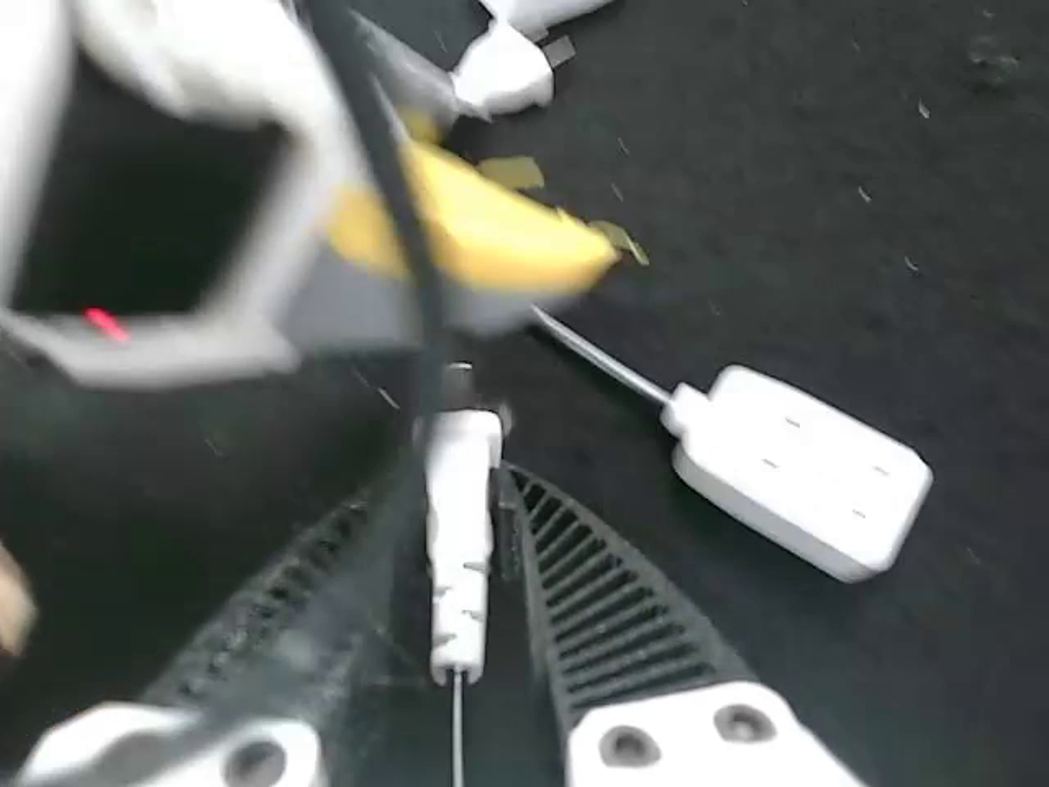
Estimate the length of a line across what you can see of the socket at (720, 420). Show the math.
True size ≈ 3.1 cm
Edge pixels: (688, 483), (748, 369)
Apparent size = sqrt((748 - 688)^2 + (483 - 369)^2) = 129 px
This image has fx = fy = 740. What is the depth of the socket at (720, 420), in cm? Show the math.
Distance = focal length * true size / apparent size = 740 * 3.1 / 129 = 17.8 cm
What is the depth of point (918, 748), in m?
0.160
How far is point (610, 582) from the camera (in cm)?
9.9
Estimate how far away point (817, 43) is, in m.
0.245
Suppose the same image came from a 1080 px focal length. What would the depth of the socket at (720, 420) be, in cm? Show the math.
Distance = focal length * true size / apparent size = 1080 * 3.1 / 129 = 26.0 cm
